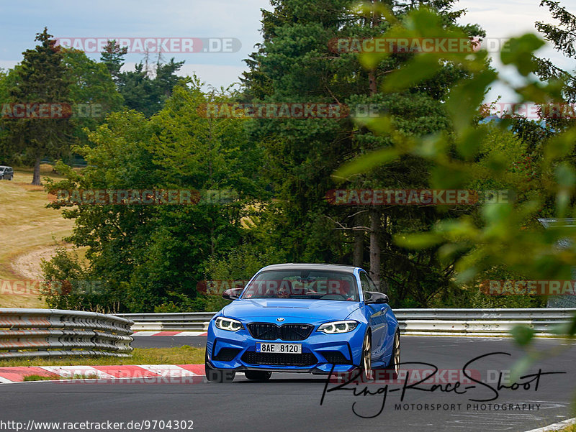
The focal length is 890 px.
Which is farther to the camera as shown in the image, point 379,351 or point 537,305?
point 537,305

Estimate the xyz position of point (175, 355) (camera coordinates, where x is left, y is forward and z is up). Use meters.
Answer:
(2.11, 16.66, -2.62)

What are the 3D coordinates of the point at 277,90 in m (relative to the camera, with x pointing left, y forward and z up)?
(0.48, 41.06, 5.82)

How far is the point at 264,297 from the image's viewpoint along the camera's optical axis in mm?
11422

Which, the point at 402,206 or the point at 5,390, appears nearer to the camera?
the point at 5,390

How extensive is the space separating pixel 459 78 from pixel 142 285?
53.3 m

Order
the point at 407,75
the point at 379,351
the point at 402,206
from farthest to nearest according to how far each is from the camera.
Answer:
1. the point at 402,206
2. the point at 379,351
3. the point at 407,75

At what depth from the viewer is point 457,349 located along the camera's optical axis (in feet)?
61.7

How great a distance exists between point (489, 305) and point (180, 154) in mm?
24638

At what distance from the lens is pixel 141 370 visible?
12461mm

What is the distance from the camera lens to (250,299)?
11.4 meters

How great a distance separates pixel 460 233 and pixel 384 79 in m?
0.30

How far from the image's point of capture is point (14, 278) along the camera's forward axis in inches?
2699

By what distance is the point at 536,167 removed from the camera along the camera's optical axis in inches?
88.3

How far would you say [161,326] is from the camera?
104 feet

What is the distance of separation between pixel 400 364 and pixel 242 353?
204 inches

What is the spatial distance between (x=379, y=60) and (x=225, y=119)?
54.2 meters

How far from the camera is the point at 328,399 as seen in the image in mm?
9375

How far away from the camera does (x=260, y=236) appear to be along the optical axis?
52.9 m

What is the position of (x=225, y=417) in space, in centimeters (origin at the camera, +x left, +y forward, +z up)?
(55, 779, -177)

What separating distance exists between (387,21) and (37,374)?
10139mm

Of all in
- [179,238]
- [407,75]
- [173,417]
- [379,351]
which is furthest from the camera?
[179,238]

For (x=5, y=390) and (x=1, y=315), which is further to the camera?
(x=1, y=315)
